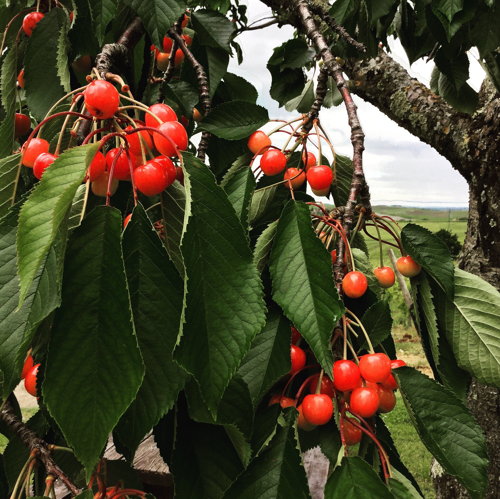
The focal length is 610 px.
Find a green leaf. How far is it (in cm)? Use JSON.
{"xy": [92, 339], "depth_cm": 29.0}
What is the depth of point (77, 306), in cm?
29.1
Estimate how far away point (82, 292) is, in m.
0.292
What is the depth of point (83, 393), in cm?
28.9
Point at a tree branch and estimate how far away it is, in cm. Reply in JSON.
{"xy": [200, 88], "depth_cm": 50.7}
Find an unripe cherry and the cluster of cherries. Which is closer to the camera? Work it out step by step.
Unripe cherry: at (101, 99), depth ≈ 31.8 cm
Cluster of cherries: at (345, 388), depth ≈ 35.5 cm
Compare the depths: 31.8 < 35.5
Answer: unripe cherry
